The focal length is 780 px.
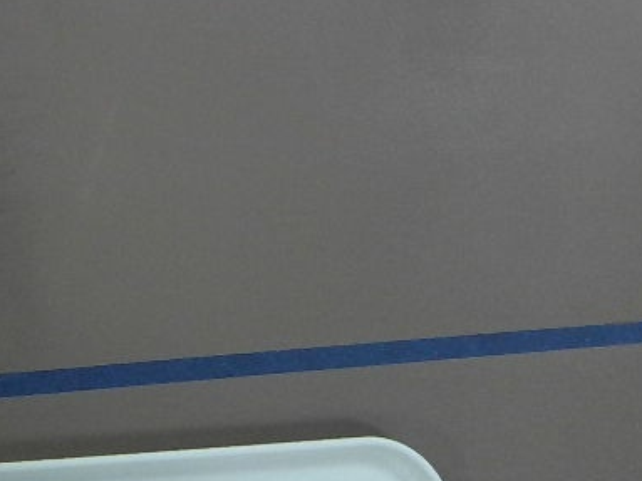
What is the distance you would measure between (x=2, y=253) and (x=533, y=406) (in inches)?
9.53

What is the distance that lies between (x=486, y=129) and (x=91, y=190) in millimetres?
189

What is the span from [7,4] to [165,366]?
18.6 cm

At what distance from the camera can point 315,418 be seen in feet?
1.116

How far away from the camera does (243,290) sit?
34.6 cm

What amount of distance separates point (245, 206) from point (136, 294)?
0.063 meters

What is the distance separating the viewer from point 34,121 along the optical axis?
0.343m

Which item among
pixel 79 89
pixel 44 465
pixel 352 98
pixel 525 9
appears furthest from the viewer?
pixel 525 9

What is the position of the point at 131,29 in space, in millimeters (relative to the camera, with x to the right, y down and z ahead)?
(-90, -101, 361)

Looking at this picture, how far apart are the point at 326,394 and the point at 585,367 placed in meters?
0.118

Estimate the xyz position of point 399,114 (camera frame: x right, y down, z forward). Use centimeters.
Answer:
(3.7, -6.0, 37.6)

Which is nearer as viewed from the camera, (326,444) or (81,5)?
(326,444)

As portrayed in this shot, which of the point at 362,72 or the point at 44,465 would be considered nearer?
the point at 44,465

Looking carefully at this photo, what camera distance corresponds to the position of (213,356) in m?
0.337

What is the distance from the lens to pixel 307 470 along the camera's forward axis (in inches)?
13.11

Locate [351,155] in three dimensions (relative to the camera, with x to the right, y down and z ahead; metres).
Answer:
(0.014, -0.040, 0.368)

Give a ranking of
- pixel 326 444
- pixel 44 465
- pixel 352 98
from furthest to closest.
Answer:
pixel 352 98, pixel 326 444, pixel 44 465

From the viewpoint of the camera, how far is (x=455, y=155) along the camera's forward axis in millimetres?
377

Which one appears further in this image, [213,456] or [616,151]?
[616,151]

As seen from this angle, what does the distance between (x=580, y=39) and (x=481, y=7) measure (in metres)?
0.052

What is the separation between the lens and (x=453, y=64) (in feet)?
1.269

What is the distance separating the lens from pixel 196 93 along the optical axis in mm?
360

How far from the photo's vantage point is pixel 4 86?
34.4 centimetres
